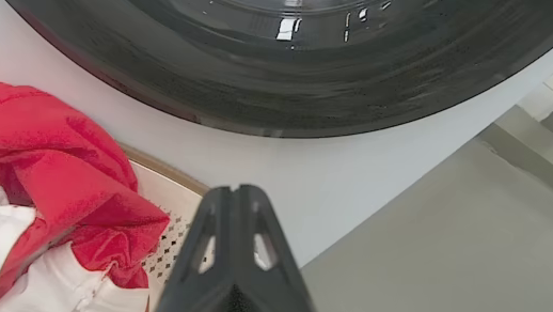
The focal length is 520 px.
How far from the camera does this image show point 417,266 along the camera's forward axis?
1.007 meters

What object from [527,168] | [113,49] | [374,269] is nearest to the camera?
[113,49]

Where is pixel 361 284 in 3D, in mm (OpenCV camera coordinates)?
(139, 211, 862)

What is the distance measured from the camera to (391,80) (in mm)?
448

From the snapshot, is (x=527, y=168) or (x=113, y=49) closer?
(x=113, y=49)

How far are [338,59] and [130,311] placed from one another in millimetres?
292

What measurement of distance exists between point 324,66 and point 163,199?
226 millimetres

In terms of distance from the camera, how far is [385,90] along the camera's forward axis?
45.0cm

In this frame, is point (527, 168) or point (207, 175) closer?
point (207, 175)

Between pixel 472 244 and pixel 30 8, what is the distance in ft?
3.587

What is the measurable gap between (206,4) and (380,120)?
0.180 metres

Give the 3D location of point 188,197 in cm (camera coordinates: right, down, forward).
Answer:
(-9.3, 4.4, 54.8)

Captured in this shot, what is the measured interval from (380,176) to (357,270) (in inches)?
15.29

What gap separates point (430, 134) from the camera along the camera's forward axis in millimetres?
489

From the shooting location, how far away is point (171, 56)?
0.444m

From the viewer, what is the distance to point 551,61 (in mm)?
436

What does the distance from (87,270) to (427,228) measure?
2.736 ft

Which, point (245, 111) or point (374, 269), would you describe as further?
point (374, 269)

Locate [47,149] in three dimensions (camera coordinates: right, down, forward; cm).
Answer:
(-19.8, -0.6, 43.9)

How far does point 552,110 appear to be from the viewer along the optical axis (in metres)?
1.561

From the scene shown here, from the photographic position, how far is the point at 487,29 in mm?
415

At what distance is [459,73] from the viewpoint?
428 mm

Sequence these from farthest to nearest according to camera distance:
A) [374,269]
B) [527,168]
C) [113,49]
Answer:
[527,168], [374,269], [113,49]
